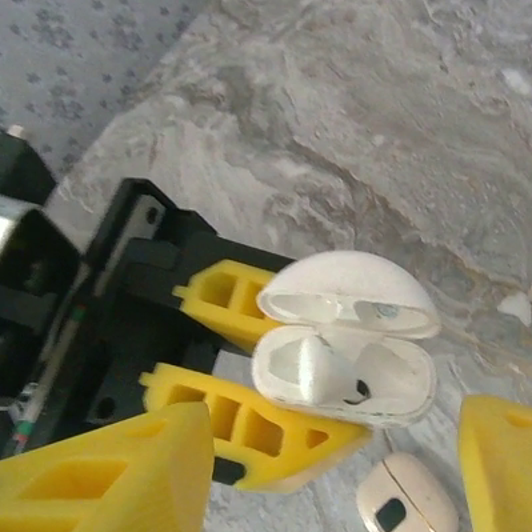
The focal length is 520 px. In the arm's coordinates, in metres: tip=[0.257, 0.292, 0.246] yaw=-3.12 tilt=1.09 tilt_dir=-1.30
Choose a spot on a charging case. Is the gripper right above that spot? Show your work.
Charging case: at (356, 300)
Spot straight below the gripper: (527, 518)
Error right in the image ≈ -0.003 m
Error up in the image ≈ 0.034 m
Image right, in the arm's axes = (cos(yaw), sin(yaw)) = (cos(-3.12), sin(-3.12)) = (-1.000, -0.022)
Image up, in the arm's axes = (-sin(yaw), cos(yaw)) = (0.022, -1.000)
Move = error right × image right + error up × image up = -0.003 × (-1.000, -0.022) + 0.034 × (0.022, -1.000) = (0.004, -0.034) m
Target = tip + move = (0.257, 0.292) + (0.004, -0.034) = (0.261, 0.258) m
Length of the move = √(0.004² + (-0.034)²) = 0.034 m
Lined up (within 0.02 m)? 0.034 ≥ 0.02, so no
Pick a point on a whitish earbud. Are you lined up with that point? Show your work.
Whitish earbud: at (330, 379)
Spot straight below the gripper: (527, 518)
Error right in the image ≈ -0.014 m
Error up in the image ≈ 0.018 m
Image right, in the arm's axes = (cos(yaw), sin(yaw)) = (cos(-3.12), sin(-3.12)) = (-1.000, -0.022)
Image up, in the arm's axes = (-sin(yaw), cos(yaw)) = (0.022, -1.000)
Move = error right × image right + error up × image up = -0.014 × (-1.000, -0.022) + 0.018 × (0.022, -1.000) = (0.014, -0.018) m
Target = tip + move = (0.257, 0.292) + (0.014, -0.018) = (0.271, 0.274) m
Length of the move = √(0.014² + (-0.018)²) = 0.023 m
Lined up (within 0.02 m)? 0.023 ≥ 0.02, so no
